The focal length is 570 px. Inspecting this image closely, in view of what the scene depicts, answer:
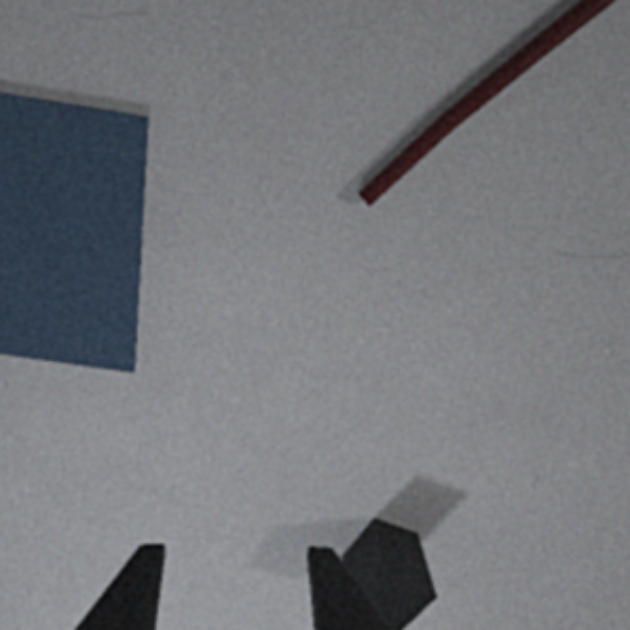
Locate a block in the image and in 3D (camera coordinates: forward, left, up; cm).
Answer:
(392, 571), at (26.7, -3.6, -12.6)

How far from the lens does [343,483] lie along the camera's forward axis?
0.933 ft

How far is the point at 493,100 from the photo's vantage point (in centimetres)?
21.2

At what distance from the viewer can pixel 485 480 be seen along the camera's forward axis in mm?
291

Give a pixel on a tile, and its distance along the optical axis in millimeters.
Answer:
(1,216), 208 millimeters

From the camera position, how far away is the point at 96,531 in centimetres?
28.8

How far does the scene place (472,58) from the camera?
0.206 m

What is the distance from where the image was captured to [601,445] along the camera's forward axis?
0.936ft

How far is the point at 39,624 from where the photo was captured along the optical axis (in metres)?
0.321
